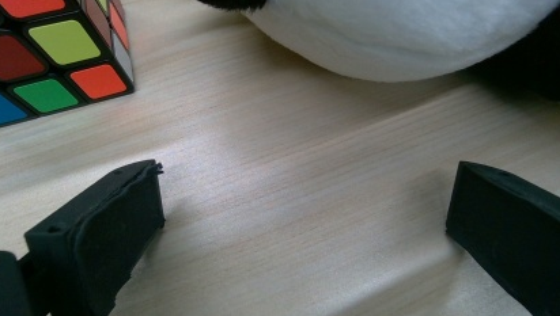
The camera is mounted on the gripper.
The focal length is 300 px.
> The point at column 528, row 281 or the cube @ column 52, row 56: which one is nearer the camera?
The point at column 528, row 281
